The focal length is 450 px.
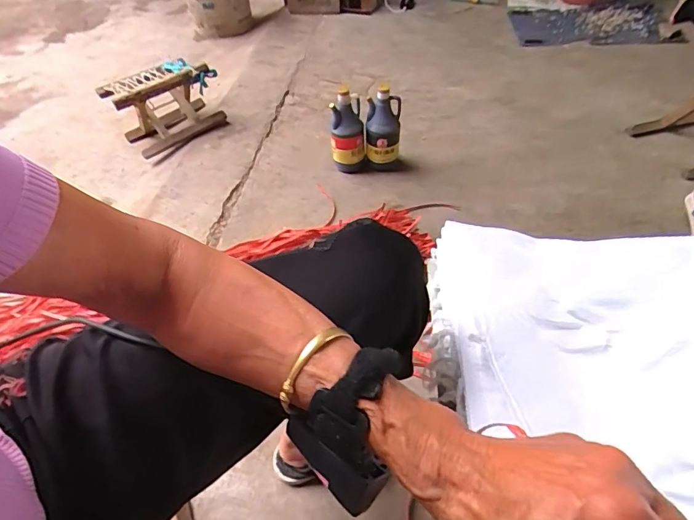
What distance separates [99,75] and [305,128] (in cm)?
101.6

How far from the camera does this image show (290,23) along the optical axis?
1962 mm

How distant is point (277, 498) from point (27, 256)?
1.766ft

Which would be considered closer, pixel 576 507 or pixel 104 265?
pixel 576 507

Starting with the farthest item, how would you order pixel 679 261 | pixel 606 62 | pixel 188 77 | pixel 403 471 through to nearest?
pixel 188 77 > pixel 606 62 > pixel 679 261 > pixel 403 471

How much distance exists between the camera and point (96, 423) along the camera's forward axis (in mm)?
312

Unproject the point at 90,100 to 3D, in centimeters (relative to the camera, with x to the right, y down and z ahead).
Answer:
(-97.7, -60.8, 170.3)

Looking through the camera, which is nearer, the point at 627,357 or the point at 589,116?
the point at 627,357

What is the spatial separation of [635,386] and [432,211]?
0.639 metres

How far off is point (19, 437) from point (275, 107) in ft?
4.027

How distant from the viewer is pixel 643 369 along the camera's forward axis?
15.97 inches

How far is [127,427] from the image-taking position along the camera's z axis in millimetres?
317

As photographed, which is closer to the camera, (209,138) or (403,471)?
(403,471)

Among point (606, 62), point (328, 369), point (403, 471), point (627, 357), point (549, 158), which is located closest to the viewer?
point (403, 471)

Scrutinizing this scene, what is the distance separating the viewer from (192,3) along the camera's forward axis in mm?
2046

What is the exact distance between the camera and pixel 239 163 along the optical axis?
1193mm

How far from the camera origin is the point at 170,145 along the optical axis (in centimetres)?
128.1

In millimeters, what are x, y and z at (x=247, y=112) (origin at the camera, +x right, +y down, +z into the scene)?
(-315, -466, 1407)

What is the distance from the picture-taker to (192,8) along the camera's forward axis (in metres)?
2.021

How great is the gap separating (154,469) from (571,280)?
0.416 metres

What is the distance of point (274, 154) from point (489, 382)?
99.5cm

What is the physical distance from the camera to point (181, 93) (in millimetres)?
1361

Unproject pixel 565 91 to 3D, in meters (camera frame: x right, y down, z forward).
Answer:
(0.524, -0.405, 1.071)
